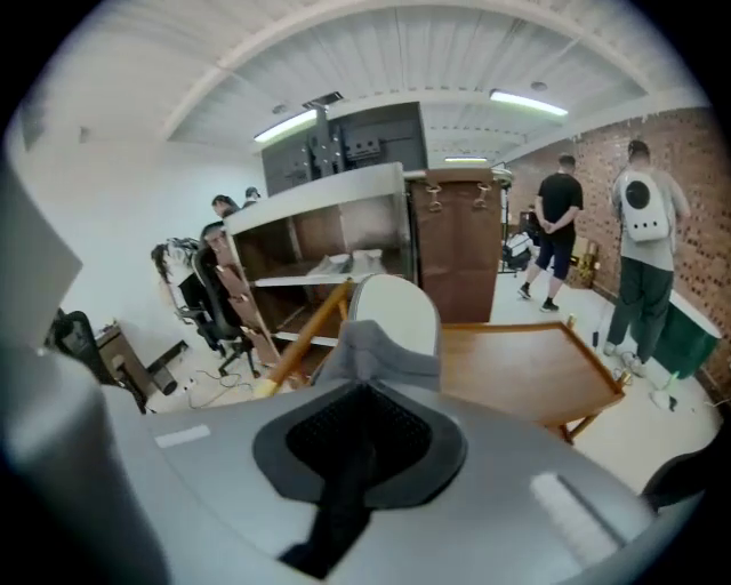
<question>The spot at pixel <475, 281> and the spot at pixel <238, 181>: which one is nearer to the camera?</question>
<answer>Going with the spot at pixel <475, 281>.</answer>
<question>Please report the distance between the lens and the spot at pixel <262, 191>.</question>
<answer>That's 284.0 centimetres.</answer>
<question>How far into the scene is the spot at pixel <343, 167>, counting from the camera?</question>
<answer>85.1 centimetres or so.</answer>
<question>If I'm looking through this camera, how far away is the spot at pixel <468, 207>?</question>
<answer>Its depth is about 38.9 centimetres.</answer>
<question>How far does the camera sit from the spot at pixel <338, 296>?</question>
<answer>About 42.7 centimetres from the camera.</answer>
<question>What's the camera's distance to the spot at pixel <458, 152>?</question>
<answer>Depth: 390.0 centimetres.</answer>
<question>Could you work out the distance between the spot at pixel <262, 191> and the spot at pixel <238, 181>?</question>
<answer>approx 57.8 centimetres</answer>
